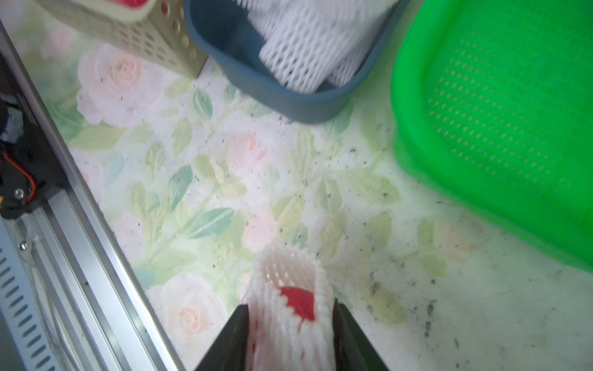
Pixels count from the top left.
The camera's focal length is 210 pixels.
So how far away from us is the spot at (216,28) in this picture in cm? Approximately 20.7 centimeters.
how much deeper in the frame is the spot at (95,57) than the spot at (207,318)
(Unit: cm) By about 4.2 centimeters.
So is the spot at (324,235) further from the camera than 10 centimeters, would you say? yes
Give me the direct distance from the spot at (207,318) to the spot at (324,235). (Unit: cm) Estimated: 13.7 centimeters.
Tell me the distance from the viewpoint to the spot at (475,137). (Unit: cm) It's 19.5 centimeters away.
